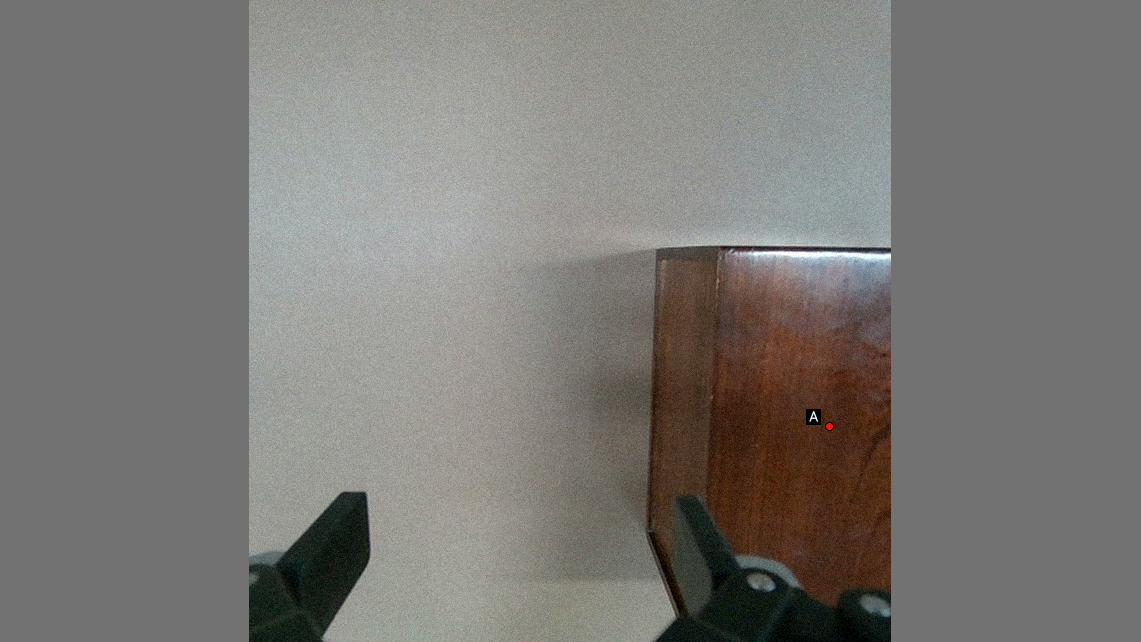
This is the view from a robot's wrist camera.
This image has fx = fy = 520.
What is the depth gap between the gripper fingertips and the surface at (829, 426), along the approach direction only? 232 millimetres
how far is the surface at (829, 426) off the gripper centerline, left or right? 224 millimetres to the right
